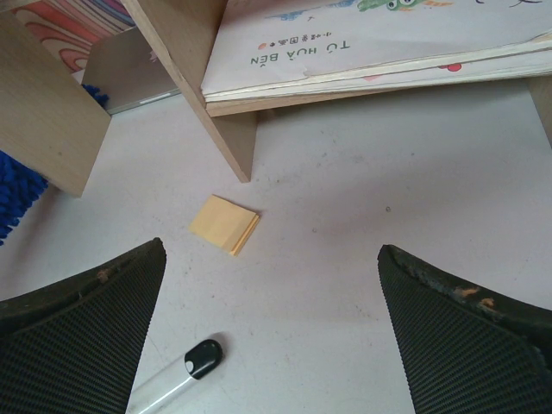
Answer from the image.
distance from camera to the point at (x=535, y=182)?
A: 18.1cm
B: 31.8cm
B: 31.8cm
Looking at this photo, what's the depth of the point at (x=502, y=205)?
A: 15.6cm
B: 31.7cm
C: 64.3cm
B: 31.7cm
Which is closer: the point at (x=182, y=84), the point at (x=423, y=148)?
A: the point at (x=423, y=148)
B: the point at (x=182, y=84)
B: the point at (x=182, y=84)
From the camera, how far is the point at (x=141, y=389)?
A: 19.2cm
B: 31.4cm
B: 31.4cm
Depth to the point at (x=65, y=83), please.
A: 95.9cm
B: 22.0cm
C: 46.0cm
C: 46.0cm
